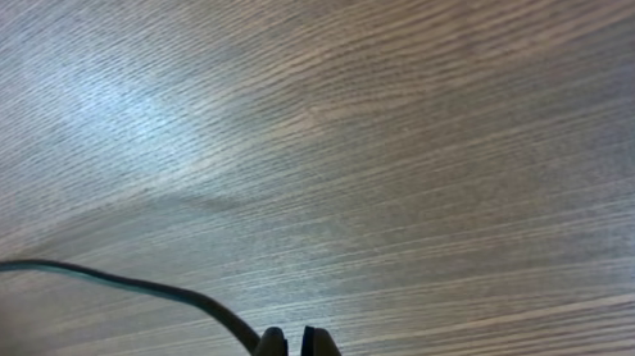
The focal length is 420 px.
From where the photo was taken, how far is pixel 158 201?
0.777 feet

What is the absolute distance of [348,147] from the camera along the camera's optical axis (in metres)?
0.20

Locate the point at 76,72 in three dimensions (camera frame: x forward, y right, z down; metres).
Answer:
(0.223, -0.132, -0.058)

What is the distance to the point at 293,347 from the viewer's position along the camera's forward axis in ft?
0.81

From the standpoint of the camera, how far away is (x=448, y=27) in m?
0.18

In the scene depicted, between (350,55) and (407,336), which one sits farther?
(407,336)

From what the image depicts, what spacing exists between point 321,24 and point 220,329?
18.9cm

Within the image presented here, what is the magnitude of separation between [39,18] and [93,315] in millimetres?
192

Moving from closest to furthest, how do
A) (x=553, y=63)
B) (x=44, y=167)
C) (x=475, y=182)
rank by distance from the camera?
(x=553, y=63) < (x=475, y=182) < (x=44, y=167)

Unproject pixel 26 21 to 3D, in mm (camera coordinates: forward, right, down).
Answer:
(220, -158, -85)

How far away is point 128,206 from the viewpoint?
24.3 centimetres

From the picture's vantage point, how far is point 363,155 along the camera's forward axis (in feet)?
0.66

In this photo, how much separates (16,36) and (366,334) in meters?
0.26

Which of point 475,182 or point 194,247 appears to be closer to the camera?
point 475,182

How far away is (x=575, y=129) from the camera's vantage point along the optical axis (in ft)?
0.59

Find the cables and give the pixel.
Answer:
[85, 274]

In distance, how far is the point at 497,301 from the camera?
0.689ft
